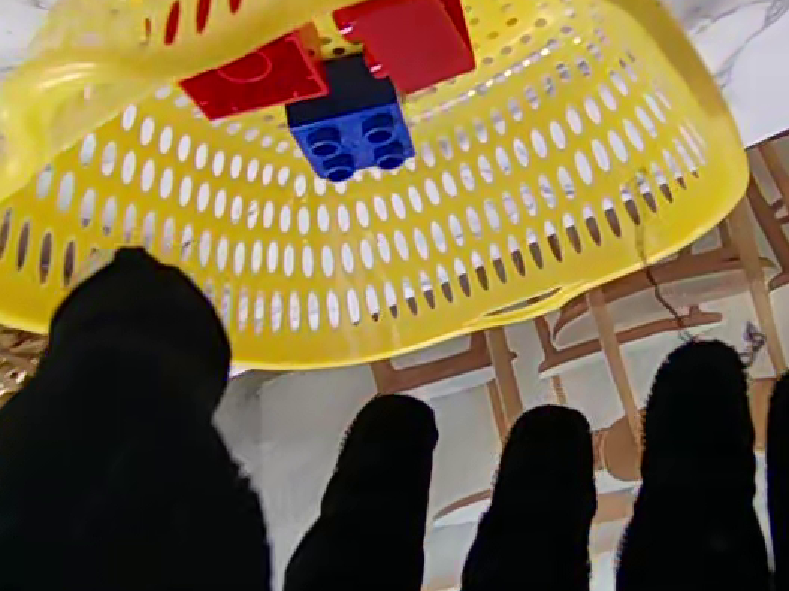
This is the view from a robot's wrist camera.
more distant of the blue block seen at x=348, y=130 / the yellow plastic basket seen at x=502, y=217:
the yellow plastic basket
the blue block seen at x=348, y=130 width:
3 cm
